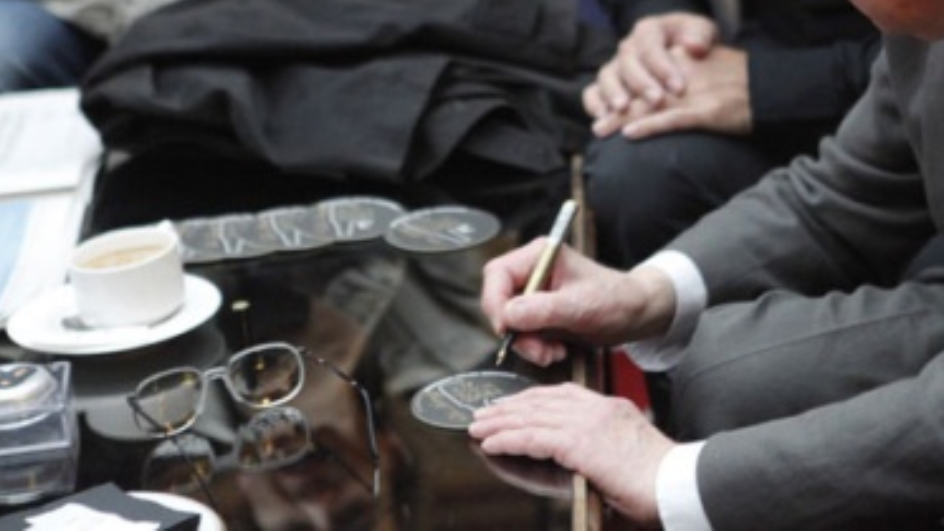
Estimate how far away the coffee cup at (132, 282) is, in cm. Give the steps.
Opposite edges: (67, 272), (183, 272)
Actual size ≈ 9.6 cm
Apparent size = 183 - 67 = 116 px
Focal length ≈ 2000 px
Distance = focal length × actual size / apparent size = 2000 × 9.6 / 116 = 165.5 cm
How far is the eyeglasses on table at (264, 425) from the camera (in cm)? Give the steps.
Opposite edges: (127, 404), (374, 420)
Actual size ≈ 18.8 cm
Apparent size = √((374 - 127)² + (420 - 404)²) = 248 px
Distance = focal length × actual size / apparent size = 2000 × 18.8 / 248 = 151.6 cm
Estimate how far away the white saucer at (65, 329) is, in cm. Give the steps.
Opposite edges: (6, 325), (219, 309)
Actual size ≈ 17.7 cm
Apparent size = √((219 - 6)² + (325 - 309)²) = 214 px
Distance = focal length × actual size / apparent size = 2000 × 17.7 / 214 = 165.4 cm
